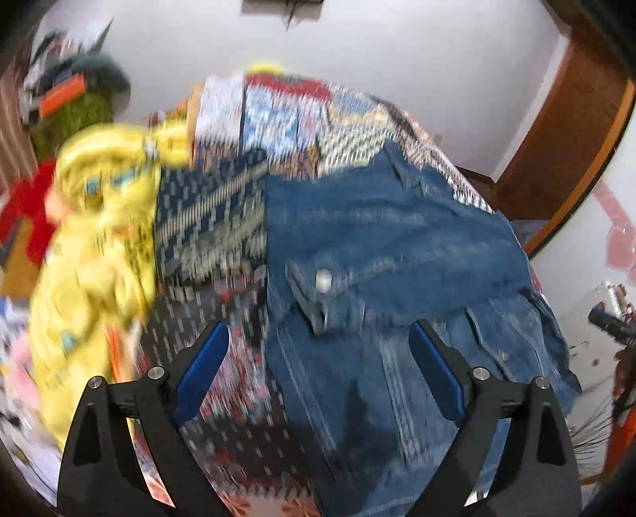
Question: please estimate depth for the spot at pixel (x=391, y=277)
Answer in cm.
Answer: 26.9

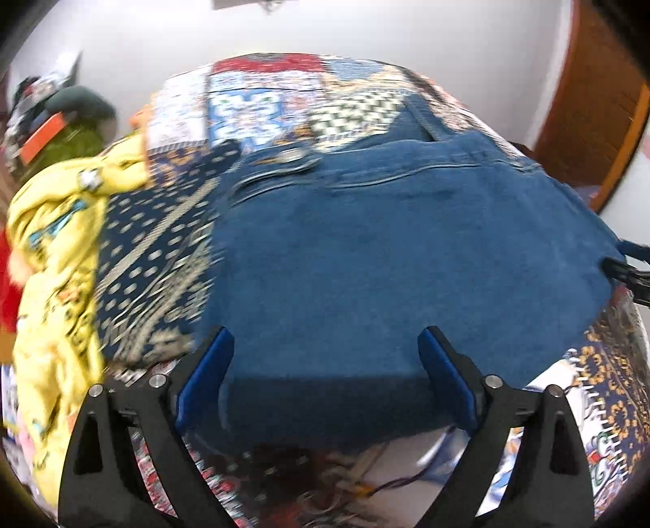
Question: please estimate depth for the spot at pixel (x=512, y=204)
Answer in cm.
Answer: 18.1

